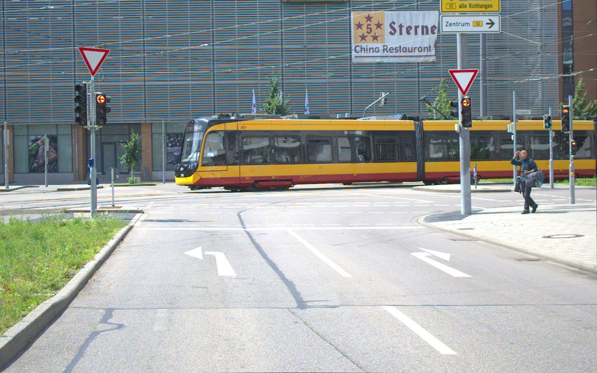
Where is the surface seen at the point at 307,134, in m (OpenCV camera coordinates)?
(0.51, -2.24, 49.94)

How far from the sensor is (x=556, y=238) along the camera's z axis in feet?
65.4

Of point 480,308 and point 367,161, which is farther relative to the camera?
point 367,161

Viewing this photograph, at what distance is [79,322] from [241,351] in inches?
87.0

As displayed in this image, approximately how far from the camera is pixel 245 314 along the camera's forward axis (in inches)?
428

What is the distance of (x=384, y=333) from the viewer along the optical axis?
381 inches

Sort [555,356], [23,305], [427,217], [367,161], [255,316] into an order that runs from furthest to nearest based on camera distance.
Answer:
[367,161] → [427,217] → [255,316] → [23,305] → [555,356]

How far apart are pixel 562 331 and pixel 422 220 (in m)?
17.6

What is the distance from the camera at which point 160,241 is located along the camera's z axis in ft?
66.3

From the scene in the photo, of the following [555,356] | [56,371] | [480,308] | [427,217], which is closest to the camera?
[56,371]

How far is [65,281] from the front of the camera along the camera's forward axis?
12.5m

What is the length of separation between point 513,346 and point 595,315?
7.64ft

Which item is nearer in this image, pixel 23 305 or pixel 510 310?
pixel 23 305

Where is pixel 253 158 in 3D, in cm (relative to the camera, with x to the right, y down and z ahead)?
(-196, -111, 4869)

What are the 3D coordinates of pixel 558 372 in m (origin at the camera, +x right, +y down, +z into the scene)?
(1.95, 1.40, 7.93)

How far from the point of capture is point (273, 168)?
4905 cm

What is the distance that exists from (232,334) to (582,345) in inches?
120

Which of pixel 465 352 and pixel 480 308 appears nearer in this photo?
pixel 465 352

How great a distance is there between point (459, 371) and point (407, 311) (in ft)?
10.8

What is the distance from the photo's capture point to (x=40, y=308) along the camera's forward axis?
10.3 metres

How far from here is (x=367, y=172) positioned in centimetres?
5165

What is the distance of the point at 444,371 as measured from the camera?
26.0 ft

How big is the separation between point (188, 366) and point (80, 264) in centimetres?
672
